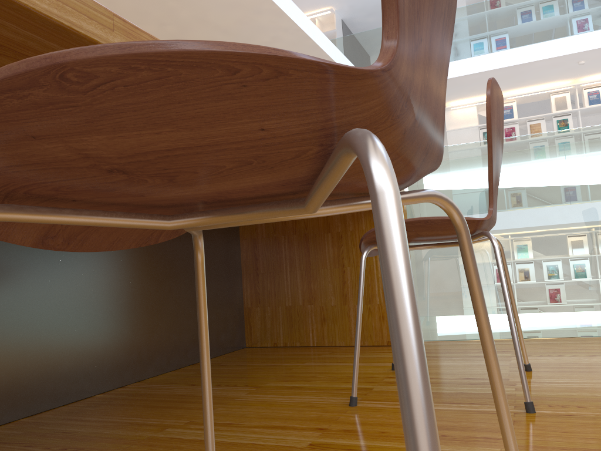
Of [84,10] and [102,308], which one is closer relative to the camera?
[84,10]

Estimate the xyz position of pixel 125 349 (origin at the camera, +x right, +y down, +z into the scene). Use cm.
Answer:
(-53, 37, 157)

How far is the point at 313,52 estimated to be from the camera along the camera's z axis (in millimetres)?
6093

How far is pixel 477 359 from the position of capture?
1.60m

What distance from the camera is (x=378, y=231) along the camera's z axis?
20 cm

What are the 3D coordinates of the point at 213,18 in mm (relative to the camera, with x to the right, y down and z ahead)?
(-885, -2115, 5320)

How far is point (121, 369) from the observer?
1546mm

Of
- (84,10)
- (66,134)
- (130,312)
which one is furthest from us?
(130,312)

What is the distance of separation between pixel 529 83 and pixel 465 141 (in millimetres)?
1190

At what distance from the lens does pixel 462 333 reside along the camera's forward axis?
79.3 inches

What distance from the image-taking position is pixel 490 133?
1101 mm

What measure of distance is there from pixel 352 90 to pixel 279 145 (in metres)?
0.05

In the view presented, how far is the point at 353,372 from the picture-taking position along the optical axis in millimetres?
1160

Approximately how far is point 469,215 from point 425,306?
0.40m

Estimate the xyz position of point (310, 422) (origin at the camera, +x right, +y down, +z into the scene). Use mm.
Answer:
(19, 394, 1041)

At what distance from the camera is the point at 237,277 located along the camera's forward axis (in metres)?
2.23

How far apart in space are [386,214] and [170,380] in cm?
153

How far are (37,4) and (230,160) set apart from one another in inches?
13.7

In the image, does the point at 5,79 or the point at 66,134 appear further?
the point at 66,134

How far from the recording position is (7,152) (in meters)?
0.29

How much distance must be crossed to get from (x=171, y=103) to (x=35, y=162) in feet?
0.38

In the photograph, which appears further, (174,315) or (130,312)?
(174,315)

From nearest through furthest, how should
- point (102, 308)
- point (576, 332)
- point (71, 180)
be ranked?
1. point (71, 180)
2. point (102, 308)
3. point (576, 332)
